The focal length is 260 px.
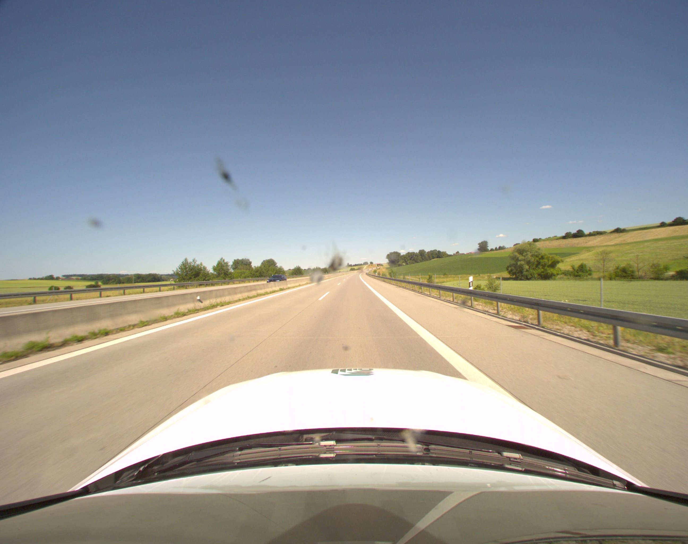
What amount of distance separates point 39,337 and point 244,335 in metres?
4.09

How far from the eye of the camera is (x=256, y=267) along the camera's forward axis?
219ft

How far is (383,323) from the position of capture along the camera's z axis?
758 centimetres

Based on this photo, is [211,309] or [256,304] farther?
[256,304]

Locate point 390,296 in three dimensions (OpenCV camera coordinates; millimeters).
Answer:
(2569, 1610, 15962)

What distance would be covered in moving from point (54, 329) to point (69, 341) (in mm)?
409

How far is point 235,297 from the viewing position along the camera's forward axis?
47.5ft

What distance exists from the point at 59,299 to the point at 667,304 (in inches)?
2888

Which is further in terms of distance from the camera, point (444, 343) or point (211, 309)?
point (211, 309)

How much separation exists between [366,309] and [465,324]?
4.05 m

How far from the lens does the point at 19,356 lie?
4805mm

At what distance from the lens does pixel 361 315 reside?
9011mm

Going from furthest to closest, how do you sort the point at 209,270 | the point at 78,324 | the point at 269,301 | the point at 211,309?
the point at 209,270 > the point at 269,301 > the point at 211,309 > the point at 78,324

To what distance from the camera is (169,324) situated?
25.8 feet

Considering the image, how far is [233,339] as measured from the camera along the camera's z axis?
19.9ft

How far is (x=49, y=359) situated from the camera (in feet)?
15.5

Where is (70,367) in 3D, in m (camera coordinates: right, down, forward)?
(-4.67, 1.61, 4.32)

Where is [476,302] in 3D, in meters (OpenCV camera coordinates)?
(6.24, 1.53, 12.62)

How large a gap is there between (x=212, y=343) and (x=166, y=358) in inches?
45.9

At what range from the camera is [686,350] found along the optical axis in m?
4.64

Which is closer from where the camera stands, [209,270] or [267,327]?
[267,327]

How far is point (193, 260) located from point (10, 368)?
39853 mm

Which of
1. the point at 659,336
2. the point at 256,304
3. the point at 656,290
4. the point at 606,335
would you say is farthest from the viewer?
the point at 656,290
